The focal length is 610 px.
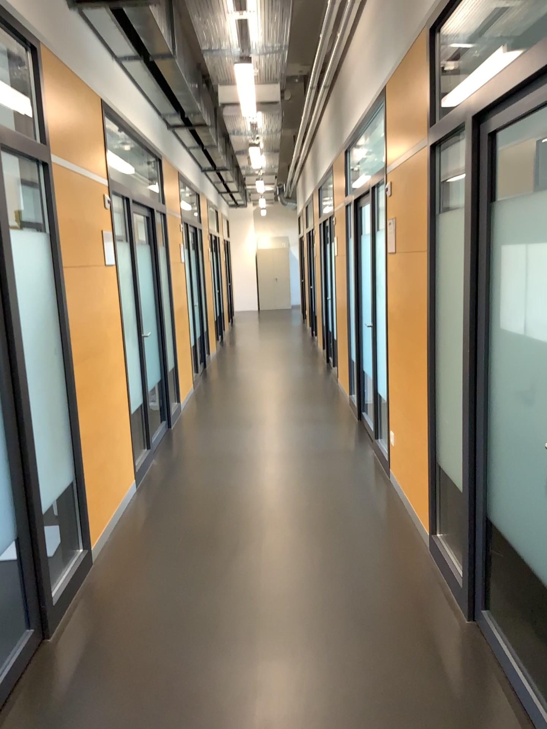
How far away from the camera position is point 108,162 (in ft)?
12.9

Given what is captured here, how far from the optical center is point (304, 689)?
224cm

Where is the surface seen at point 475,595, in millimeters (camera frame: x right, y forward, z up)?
(859, 2568, -1008)

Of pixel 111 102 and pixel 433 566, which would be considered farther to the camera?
pixel 111 102

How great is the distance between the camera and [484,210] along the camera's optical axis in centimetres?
221

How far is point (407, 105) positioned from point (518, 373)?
1.77 m

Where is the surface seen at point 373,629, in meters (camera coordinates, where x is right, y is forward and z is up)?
(0.43, 2.57, -1.15)

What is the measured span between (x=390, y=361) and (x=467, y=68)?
1.65m

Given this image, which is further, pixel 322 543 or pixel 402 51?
pixel 402 51

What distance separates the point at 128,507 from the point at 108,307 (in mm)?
1305

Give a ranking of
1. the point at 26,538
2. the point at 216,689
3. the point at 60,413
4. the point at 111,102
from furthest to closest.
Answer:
the point at 111,102 > the point at 60,413 > the point at 26,538 > the point at 216,689

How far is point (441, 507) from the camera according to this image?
3.30 metres

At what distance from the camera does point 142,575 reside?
311cm

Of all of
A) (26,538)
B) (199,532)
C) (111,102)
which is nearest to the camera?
(26,538)

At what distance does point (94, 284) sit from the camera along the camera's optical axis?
346 centimetres

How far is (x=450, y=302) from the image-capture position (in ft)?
8.82

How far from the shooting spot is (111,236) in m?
3.89

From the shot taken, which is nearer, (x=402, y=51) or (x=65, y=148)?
(x=65, y=148)

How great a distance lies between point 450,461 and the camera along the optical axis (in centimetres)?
282

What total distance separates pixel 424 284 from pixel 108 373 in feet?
6.37

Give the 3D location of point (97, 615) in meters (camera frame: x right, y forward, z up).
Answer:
(-0.80, 2.78, -1.18)

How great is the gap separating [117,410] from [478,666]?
2.50m

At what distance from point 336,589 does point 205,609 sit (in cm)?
62
